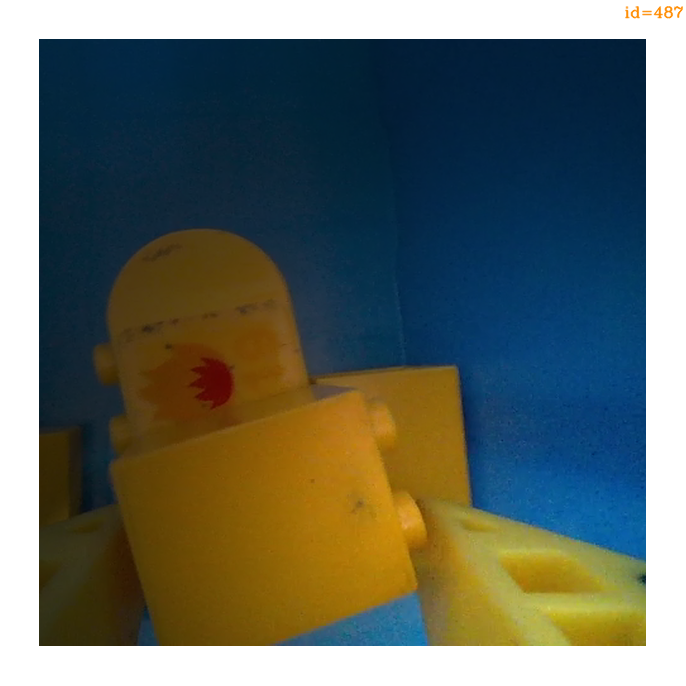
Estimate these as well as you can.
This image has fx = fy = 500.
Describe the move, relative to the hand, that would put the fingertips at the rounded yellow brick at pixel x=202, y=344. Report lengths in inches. left by 0.6, up by 1.1, forward by 1.0
